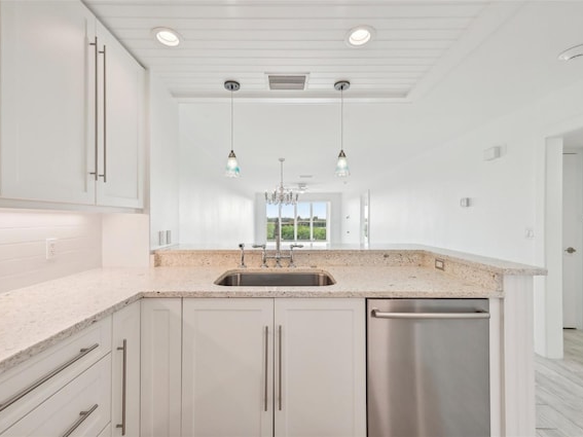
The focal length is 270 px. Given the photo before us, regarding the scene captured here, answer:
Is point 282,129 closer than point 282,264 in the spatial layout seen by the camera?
No

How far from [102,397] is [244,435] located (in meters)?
0.67

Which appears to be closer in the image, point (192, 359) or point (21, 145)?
point (21, 145)

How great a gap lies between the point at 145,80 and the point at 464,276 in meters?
2.43

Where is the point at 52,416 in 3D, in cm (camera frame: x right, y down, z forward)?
(-76, 63, 84)

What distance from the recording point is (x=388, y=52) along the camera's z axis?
1761 mm

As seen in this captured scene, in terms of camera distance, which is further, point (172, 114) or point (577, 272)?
point (577, 272)

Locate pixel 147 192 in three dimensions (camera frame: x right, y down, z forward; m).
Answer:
(-1.03, -0.18, 1.90)

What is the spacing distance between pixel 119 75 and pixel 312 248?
1669 mm

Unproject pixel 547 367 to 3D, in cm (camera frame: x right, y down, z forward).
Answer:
(227, 133, 246)

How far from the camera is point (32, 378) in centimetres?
78

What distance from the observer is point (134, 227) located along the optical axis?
6.21ft

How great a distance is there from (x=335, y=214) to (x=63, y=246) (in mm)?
9826

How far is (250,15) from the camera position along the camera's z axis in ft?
4.72

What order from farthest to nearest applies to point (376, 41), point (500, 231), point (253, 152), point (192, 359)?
1. point (253, 152)
2. point (500, 231)
3. point (376, 41)
4. point (192, 359)

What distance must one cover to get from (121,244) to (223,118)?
163 centimetres

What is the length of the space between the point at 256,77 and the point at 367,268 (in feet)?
5.37

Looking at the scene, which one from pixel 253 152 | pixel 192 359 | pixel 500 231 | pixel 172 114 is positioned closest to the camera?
pixel 192 359

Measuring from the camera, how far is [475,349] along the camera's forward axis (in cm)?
134

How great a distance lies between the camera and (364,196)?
819 cm

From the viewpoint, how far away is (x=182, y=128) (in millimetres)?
3108

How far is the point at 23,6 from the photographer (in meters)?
1.01

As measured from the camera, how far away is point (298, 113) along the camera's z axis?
2776 millimetres
